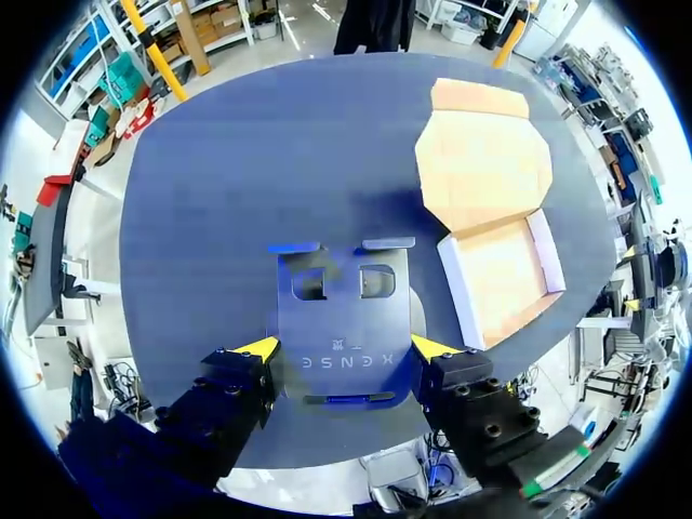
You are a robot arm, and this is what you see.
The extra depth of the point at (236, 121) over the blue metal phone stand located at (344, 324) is 216 millimetres.
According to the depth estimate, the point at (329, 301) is 86 millimetres from the camera.
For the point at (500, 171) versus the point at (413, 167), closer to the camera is the point at (500, 171).
